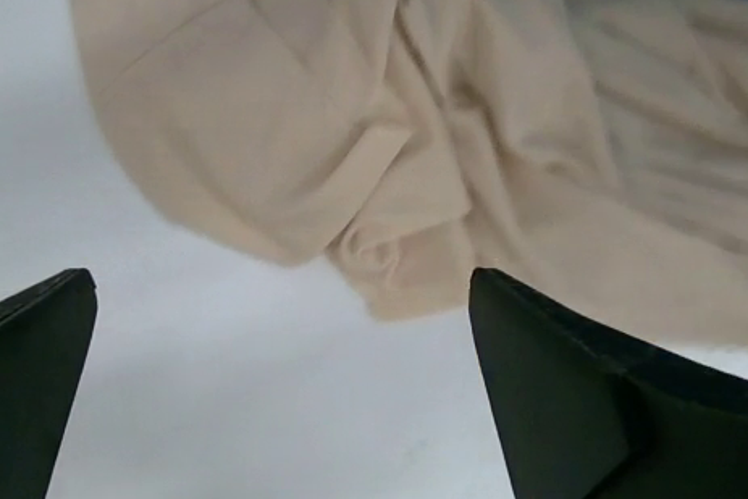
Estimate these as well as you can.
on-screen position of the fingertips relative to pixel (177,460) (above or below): above
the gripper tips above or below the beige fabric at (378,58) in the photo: below
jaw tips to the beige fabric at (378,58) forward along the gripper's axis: 13.8 centimeters
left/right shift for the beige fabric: 3.9 centimeters to the right
